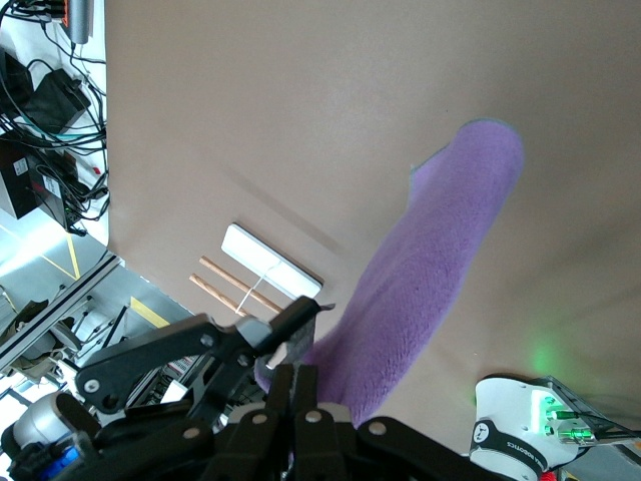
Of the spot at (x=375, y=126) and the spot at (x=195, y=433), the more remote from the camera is the spot at (x=375, y=126).
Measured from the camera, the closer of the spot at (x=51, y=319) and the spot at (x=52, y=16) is the spot at (x=52, y=16).
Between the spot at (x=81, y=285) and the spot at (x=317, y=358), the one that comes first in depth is the spot at (x=317, y=358).
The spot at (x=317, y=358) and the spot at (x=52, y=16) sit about 84.5 centimeters from each other.
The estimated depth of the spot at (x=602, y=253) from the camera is 51.4 centimeters.
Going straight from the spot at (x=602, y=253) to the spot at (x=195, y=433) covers 57.9 centimeters.
